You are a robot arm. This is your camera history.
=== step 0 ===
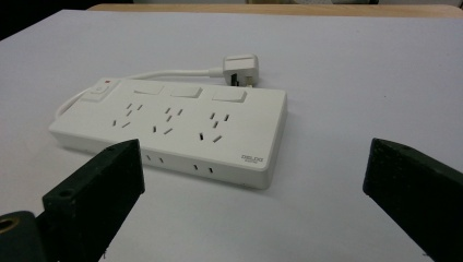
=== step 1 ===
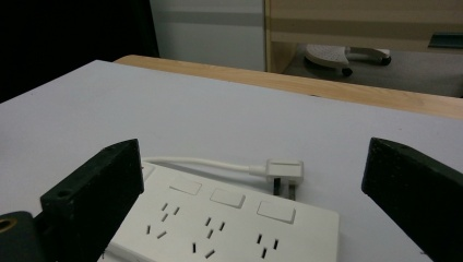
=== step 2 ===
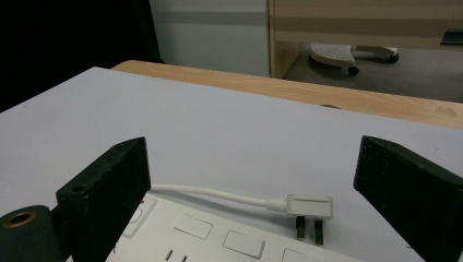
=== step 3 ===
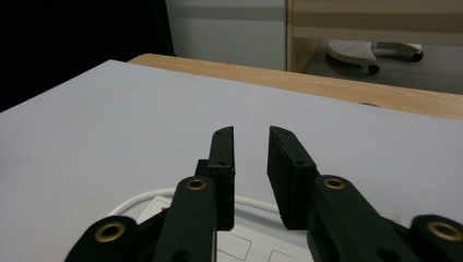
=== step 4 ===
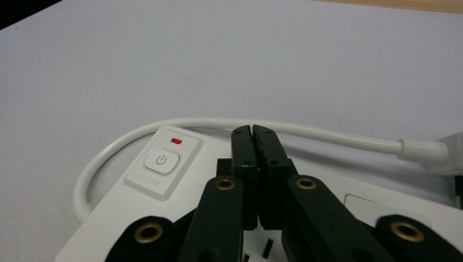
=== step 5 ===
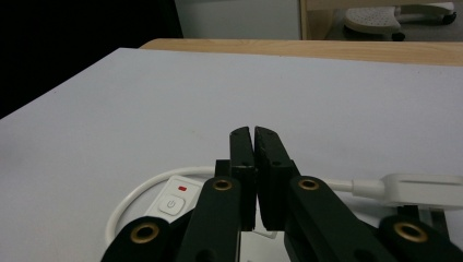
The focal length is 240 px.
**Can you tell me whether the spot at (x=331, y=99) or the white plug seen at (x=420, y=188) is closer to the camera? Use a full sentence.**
It looks like the white plug seen at (x=420, y=188) is nearer.

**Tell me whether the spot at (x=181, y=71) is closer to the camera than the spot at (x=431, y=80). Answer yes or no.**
No

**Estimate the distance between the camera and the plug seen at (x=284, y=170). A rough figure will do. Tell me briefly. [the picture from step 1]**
Approximately 0.22 m.

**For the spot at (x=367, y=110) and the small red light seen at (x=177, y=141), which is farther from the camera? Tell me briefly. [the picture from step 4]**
The spot at (x=367, y=110) is deeper.

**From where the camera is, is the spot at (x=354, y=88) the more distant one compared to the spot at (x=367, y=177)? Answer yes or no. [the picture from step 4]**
Yes

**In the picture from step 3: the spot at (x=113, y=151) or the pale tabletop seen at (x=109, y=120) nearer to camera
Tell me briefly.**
The spot at (x=113, y=151), by the look of it.

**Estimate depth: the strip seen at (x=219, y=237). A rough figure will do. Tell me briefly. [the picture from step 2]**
Looks like 0.18 m.

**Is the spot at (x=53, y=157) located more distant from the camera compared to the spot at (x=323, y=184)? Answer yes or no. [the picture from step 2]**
Yes

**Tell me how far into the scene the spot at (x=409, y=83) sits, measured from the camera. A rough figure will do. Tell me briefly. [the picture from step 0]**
That's 0.22 m.

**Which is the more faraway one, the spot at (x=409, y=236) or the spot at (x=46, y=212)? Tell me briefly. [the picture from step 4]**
Farther: the spot at (x=46, y=212)

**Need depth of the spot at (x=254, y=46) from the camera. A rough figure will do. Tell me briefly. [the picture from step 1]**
Its depth is about 1.43 m.

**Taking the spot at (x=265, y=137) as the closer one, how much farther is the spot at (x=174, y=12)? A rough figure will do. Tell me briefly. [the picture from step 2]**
The gap is 1.14 m.

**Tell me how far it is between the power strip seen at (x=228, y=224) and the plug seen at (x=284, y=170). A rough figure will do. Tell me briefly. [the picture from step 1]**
My estimate is 0.07 m.

